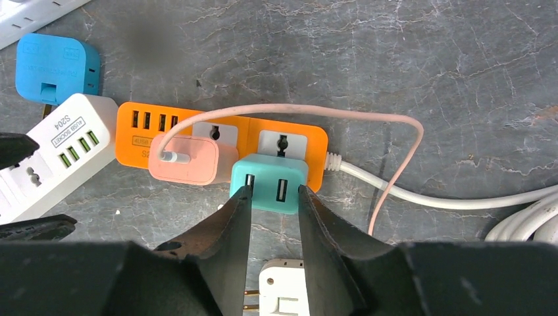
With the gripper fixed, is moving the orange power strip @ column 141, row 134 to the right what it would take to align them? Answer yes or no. yes
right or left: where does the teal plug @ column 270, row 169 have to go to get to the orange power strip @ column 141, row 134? left
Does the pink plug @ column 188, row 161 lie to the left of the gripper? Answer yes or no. yes
